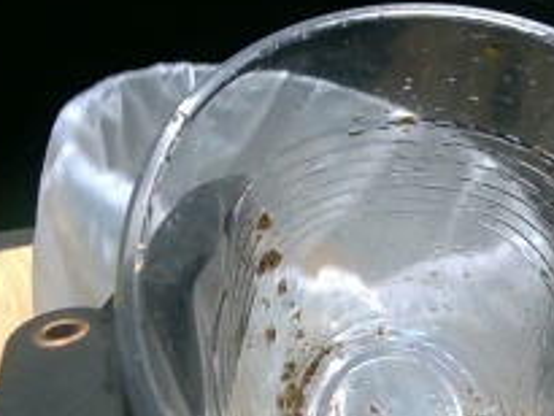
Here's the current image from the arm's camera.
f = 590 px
lens-to-spot at [47, 230] distance (mm): 254
farther item, the spot at [77, 382] vs the spot at [77, 206]: spot at [77, 206]
the spot at [131, 166] range from camera (mm): 351
the spot at [12, 17] observed depth (mm): 1159
the spot at [12, 114] depth from viewpoint (mm): 1276
the spot at [141, 6] z distance from camera (mm): 1241
